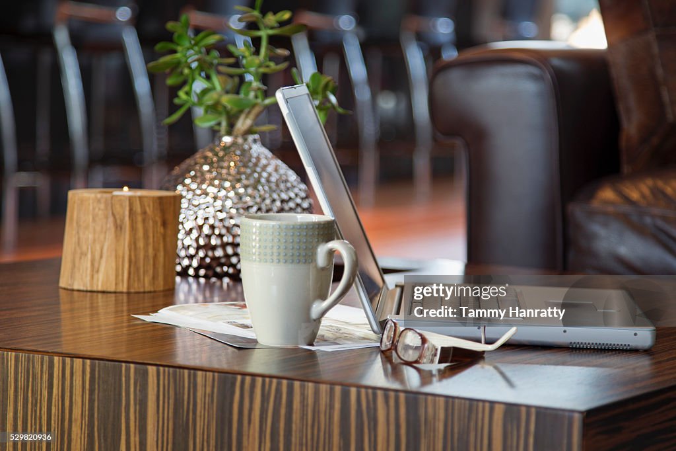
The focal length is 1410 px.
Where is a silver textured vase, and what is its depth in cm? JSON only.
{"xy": [228, 200], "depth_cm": 159.1}
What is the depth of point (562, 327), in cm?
119.7
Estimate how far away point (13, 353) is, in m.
1.165
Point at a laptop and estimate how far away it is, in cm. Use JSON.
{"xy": [403, 293], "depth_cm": 134.7}
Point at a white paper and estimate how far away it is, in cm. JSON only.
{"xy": [239, 325], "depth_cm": 126.9}
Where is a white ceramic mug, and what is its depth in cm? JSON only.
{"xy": [290, 274], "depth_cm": 118.3}
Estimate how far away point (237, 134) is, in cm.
166.0
